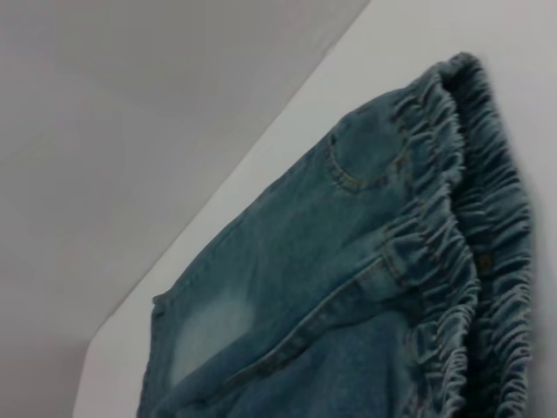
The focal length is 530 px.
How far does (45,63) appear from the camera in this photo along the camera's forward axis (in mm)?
488

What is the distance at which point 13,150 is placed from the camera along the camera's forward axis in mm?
577

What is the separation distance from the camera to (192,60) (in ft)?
1.612

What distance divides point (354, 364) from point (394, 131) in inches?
5.49

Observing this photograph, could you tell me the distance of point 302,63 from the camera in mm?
497

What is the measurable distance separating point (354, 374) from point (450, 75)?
0.171 m

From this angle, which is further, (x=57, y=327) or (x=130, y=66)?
(x=57, y=327)

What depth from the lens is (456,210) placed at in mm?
262

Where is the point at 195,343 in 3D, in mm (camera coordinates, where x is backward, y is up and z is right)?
(-528, -134, -89)

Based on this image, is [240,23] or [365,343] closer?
[365,343]

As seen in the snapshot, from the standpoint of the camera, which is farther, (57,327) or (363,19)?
(57,327)

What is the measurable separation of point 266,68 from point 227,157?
131 millimetres

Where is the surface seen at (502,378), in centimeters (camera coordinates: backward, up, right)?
(-20.7, -6.6, 8.5)

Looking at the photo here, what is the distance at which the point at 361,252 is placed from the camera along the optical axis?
0.933ft

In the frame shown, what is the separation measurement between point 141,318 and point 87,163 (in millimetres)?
254

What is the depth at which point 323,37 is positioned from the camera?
1.560 feet

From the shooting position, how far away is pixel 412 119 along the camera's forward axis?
30.4cm
